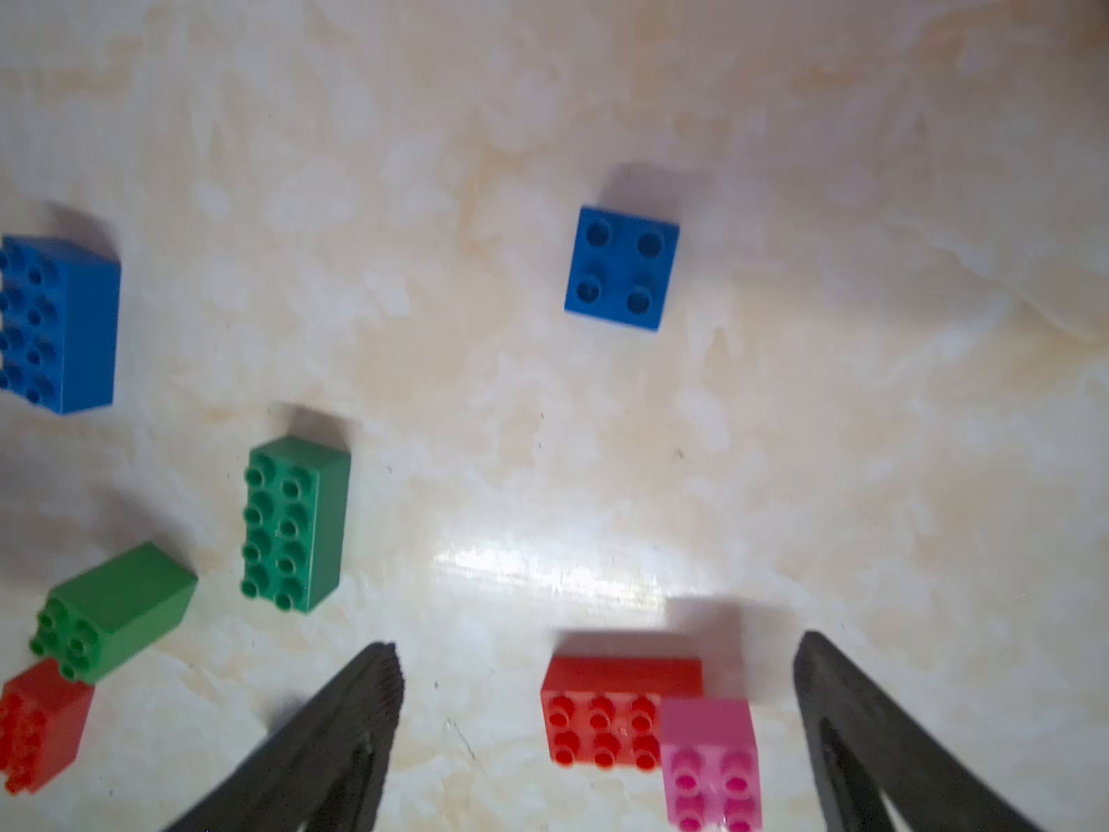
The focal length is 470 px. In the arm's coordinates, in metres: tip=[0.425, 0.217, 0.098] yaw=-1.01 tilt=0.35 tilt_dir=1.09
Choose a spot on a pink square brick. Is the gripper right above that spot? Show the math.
Pink square brick: pixel (711, 764)
Spot straight below the gripper: (642, 502)
Offset right in the picture ~ 0.028 m
Offset up in the picture ~ -0.073 m
Picture right, in the arm's axes = (cos(yaw), sin(yaw)) = (cos(-1.01), sin(-1.01)) = (0.532, -0.847)
Picture up, in the arm's axes = (-sin(yaw), cos(yaw)) = (0.847, 0.532)
Move = offset right * picture right + offset up * picture up = 0.028 * (0.532, -0.847) + (-0.073) * (0.847, 0.532) = (-0.047, -0.063) m
Goal = tip + move = (0.425, 0.217) + (-0.047, -0.063) = (0.378, 0.154) m
Distance to move = sqrt((-0.047)**2 + (-0.063)**2) = 0.079 m
Lined up (within 0.02 m)? 0.079 >= 0.02, so no
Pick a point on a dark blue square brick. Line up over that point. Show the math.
Dark blue square brick: pixel (623, 247)
Spot straight below the gripper: (642, 502)
Offset right in the picture ~ -0.005 m
Offset up in the picture ~ 0.087 m
Picture right, in the arm's axes = (cos(yaw), sin(yaw)) = (cos(-1.01), sin(-1.01)) = (0.532, -0.847)
Picture up, in the arm's axes = (-sin(yaw), cos(yaw)) = (0.847, 0.532)
Move = offset right * picture right + offset up * picture up = -0.005 * (0.532, -0.847) + 0.087 * (0.847, 0.532) = (0.071, 0.051) m
Goal = tip + move = (0.425, 0.217) + (0.071, 0.051) = (0.496, 0.268) m
Distance to move = sqrt(0.071**2 + 0.051**2) = 0.087 m
Already lined up (within 0.02 m)? 0.087 >= 0.02, so no
